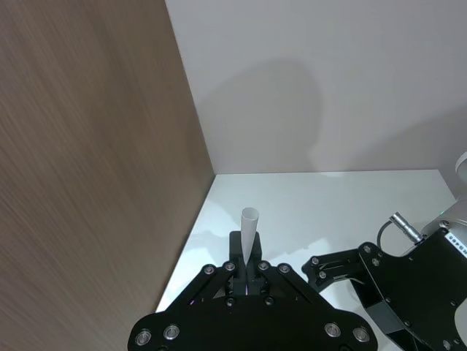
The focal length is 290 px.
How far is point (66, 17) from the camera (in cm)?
31.3
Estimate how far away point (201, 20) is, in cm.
52.0
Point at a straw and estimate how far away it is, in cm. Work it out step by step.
Position in the image: (251, 225)
Opposite edges: (244, 263), (251, 208)
Size in pixels = √((251 − 244)² + (263 − 208)²) = 55 px
Real size ≈ 3.0 cm
Depth = focal length × real size ÷ size in pixels = 290 × 3.0 ÷ 55 = 15.8 cm
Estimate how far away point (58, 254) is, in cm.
29.5
